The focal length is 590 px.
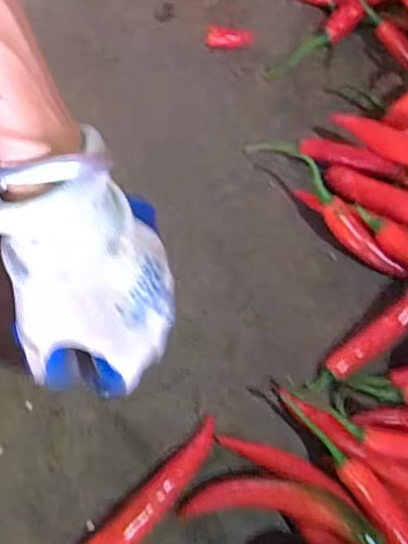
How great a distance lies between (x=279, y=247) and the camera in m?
0.47

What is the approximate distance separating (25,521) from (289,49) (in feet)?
1.46

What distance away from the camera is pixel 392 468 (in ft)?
1.26

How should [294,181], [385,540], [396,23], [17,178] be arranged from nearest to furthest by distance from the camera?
1. [17,178]
2. [385,540]
3. [294,181]
4. [396,23]

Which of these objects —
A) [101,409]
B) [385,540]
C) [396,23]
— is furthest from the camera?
[396,23]

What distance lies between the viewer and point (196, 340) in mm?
433

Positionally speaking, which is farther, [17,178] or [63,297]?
[63,297]

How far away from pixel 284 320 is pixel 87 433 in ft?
0.55

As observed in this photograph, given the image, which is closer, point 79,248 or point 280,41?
point 79,248

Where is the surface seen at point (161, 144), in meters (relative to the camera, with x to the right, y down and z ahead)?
(-0.037, -0.109, 0.504)

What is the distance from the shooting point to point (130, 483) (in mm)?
384

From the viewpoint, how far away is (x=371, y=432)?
15.05 inches

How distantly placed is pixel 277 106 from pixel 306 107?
0.080 feet

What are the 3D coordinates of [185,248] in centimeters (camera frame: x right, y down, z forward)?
(-1.5, -1.8, 46.4)

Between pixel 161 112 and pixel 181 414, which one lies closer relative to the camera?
pixel 181 414

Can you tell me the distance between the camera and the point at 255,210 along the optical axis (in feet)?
1.57

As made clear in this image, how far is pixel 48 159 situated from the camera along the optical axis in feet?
0.76

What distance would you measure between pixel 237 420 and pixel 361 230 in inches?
6.79

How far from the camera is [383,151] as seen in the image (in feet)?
1.54

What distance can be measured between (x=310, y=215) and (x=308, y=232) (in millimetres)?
13

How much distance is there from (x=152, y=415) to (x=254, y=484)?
8.4 centimetres

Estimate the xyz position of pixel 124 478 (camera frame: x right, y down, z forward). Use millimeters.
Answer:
(-54, 139, 385)

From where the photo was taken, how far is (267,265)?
46.3 centimetres
